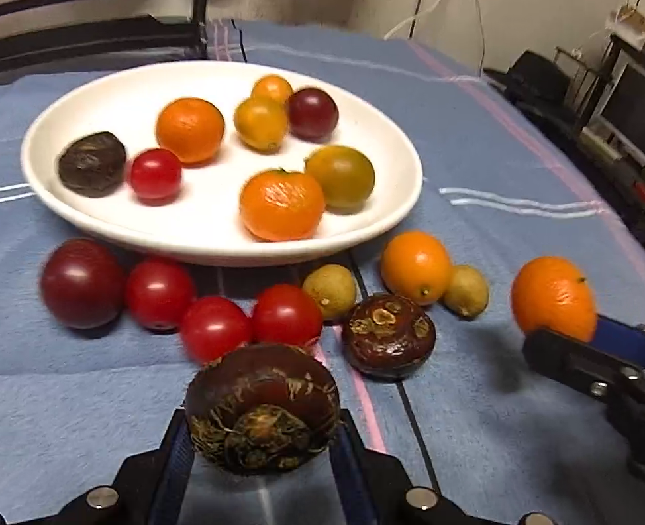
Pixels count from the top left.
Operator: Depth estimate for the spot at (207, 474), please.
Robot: The distance from the camera to the spot at (207, 474) is 0.128 m.
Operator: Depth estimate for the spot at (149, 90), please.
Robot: The distance from the camera to the spot at (149, 90) is 0.300 m.
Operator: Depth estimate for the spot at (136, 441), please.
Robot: The distance from the camera to the spot at (136, 441) is 0.131 m.
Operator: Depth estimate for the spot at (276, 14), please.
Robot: The distance from the camera to the spot at (276, 14) is 0.997 m.
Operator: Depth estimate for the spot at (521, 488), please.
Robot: The distance from the camera to the spot at (521, 488) is 0.150 m.
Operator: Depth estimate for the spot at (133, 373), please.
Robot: The distance from the camera to the spot at (133, 373) is 0.149 m.
